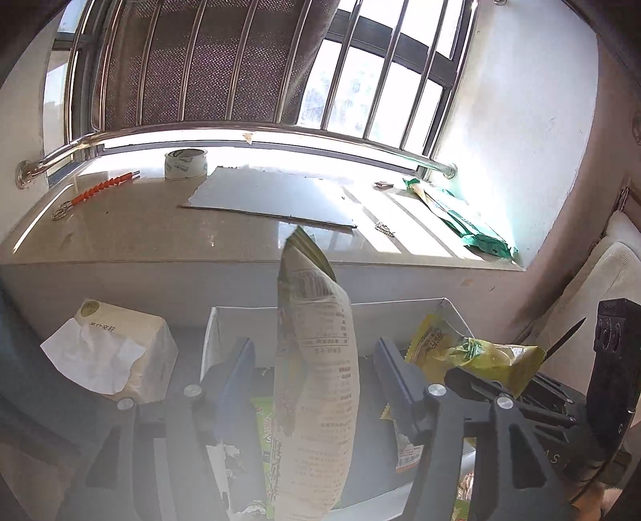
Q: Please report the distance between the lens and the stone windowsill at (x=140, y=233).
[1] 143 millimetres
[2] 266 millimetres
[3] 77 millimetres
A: [2]
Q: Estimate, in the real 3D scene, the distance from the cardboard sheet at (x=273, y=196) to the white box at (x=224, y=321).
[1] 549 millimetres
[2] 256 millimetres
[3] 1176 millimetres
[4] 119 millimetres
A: [2]
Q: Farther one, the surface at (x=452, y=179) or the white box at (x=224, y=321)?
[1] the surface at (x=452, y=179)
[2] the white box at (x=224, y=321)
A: [1]
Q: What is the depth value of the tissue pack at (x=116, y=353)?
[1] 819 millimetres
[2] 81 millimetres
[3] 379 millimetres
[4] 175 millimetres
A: [4]
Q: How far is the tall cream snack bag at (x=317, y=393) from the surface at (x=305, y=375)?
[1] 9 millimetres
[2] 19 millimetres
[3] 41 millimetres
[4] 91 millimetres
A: [1]
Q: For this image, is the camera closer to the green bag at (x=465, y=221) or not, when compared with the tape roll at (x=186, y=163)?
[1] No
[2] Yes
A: [1]
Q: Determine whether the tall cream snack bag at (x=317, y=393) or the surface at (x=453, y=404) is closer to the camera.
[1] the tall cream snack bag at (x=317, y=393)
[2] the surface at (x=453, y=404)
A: [2]
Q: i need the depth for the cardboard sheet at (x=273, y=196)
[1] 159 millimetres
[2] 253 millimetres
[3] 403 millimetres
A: [3]
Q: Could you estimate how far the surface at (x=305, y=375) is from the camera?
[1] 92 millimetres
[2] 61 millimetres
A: [1]
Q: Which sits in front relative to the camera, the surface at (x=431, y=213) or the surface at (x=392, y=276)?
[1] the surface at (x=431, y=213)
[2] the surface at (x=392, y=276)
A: [2]
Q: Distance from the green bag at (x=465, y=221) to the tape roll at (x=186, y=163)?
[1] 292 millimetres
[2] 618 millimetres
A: [2]
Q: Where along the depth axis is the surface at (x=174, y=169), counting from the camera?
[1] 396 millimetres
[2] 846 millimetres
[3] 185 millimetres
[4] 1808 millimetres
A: [1]
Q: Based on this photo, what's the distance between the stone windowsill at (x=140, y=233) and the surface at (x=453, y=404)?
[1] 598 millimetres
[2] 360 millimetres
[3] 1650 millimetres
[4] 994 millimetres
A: [2]
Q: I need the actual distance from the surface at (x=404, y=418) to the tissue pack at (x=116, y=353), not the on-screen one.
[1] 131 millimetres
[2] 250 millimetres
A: [2]
